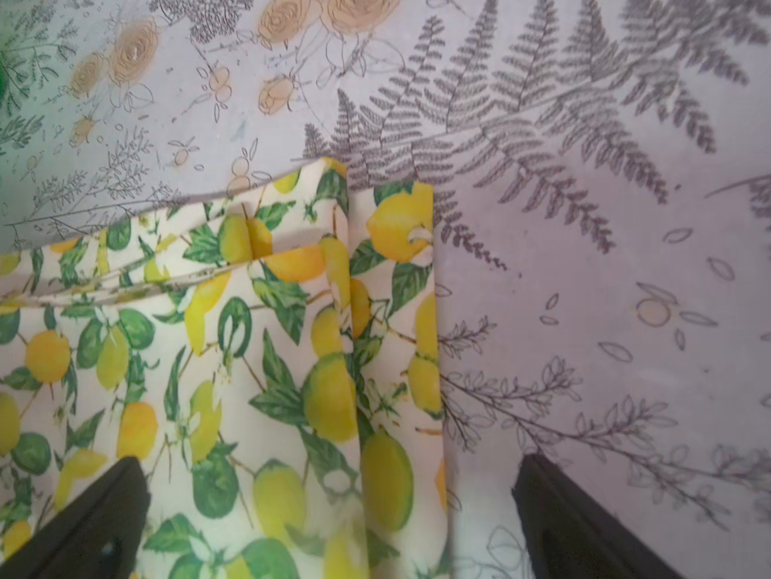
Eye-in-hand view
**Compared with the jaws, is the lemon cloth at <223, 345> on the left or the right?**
left

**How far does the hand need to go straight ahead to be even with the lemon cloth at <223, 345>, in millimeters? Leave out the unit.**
53

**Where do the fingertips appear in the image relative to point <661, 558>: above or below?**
above

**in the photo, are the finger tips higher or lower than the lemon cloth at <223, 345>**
lower

